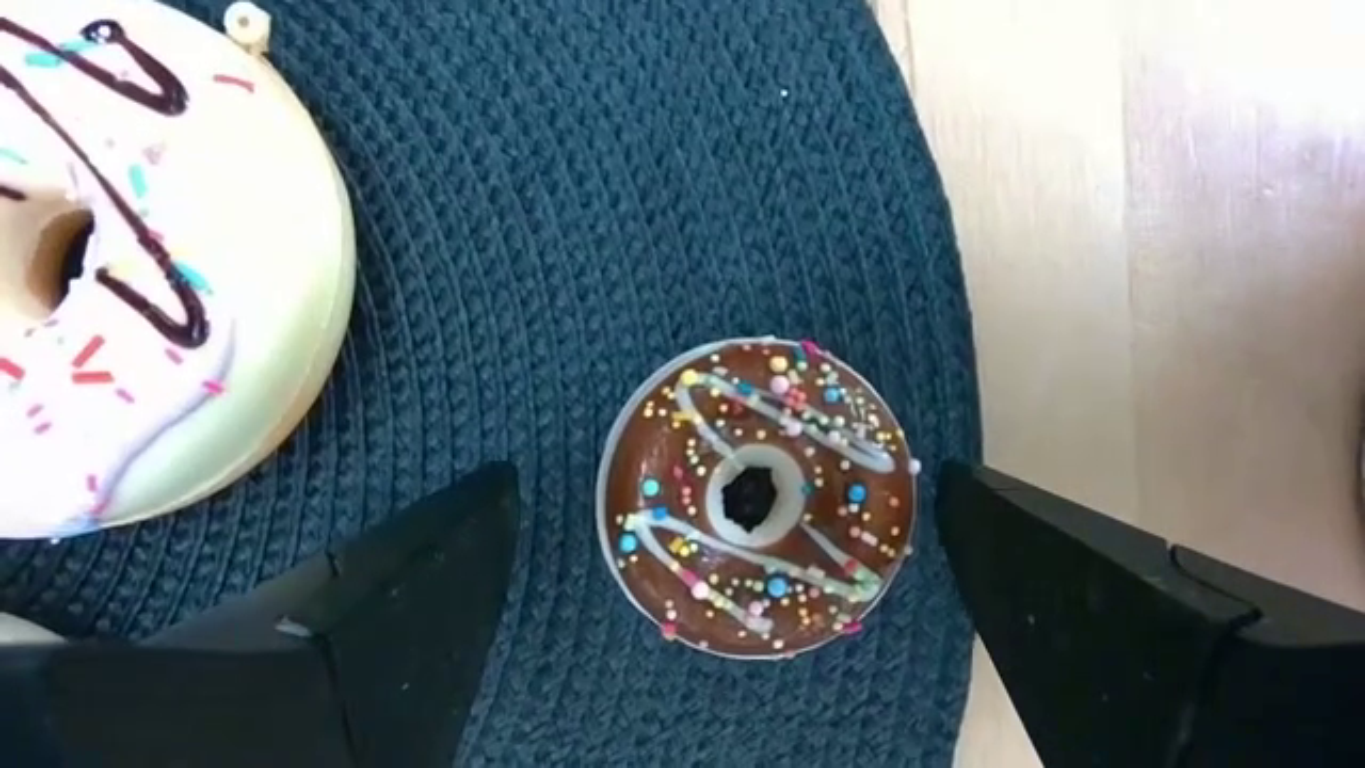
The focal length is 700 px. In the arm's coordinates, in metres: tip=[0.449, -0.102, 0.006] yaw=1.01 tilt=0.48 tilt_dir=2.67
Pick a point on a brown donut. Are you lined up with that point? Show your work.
Brown donut: at (758, 496)
Going straight down, the gripper lands at: (744, 498)
Gap right in the picture ≈ 0.002 m
Gap up in the picture ≈ 0.000 m
Picture right, in the arm's axes = (cos(yaw), sin(yaw)) = (cos(1.01), sin(1.01)) = (0.532, 0.847)
Picture up, in the arm's axes = (-sin(yaw), cos(yaw)) = (-0.847, 0.532)
Move = gap right × picture right + gap up × picture up = 0.002 × (0.532, 0.847) + 0.000 × (-0.847, 0.532) = (0.001, 0.002) m
New position = tip + move = (0.449, -0.102) + (0.001, 0.002) = (0.450, -0.100) m
Length of the move = √(0.001² + 0.002²) = 0.002 m
Lined up (within 0.02 m)? 0.002 < 0.02, so yes
